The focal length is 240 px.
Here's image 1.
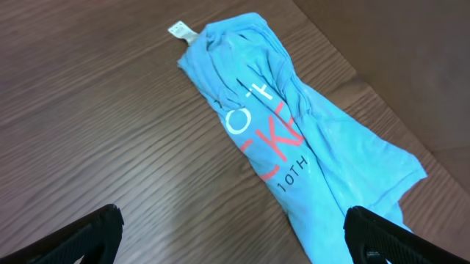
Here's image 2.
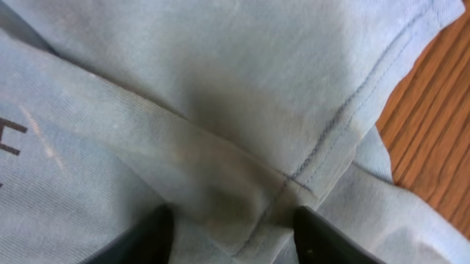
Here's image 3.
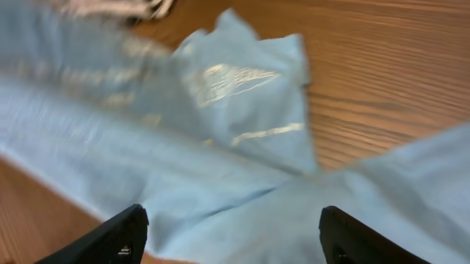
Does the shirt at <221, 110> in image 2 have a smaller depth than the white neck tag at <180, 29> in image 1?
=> yep
